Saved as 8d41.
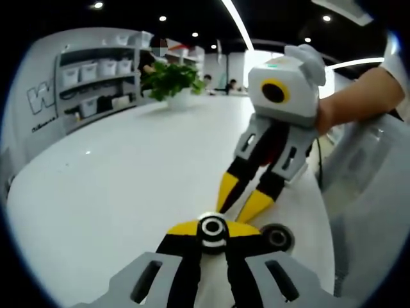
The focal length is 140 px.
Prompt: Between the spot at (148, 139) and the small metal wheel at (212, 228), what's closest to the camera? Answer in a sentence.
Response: The small metal wheel at (212, 228) is nearer the lens.

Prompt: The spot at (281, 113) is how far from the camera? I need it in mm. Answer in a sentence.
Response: I'd say 121 mm.

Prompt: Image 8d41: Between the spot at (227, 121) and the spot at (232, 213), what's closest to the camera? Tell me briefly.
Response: The spot at (232, 213), it seems.

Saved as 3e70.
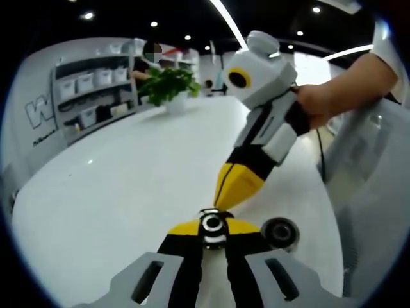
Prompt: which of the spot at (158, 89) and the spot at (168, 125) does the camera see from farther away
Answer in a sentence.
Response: The more distant is the spot at (158, 89).

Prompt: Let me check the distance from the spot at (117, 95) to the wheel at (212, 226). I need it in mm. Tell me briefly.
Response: Approximately 2997 mm.

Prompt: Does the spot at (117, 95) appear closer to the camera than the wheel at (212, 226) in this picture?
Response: No

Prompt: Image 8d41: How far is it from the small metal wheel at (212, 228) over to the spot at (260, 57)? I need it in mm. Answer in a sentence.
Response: It's about 5665 mm.

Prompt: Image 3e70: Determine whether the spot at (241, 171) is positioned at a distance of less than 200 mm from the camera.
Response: Yes

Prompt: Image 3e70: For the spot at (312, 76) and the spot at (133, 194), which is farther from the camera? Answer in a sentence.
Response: My answer is the spot at (312, 76).

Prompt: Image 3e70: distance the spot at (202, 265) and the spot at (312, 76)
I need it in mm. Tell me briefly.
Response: About 5874 mm apart.

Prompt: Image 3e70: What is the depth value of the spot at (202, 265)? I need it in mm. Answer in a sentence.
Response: I'd say 98 mm.

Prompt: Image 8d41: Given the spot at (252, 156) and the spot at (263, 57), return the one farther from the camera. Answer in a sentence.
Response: It would be the spot at (263, 57).

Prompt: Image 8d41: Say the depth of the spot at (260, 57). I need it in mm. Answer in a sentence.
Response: It's roughly 3858 mm from the lens.

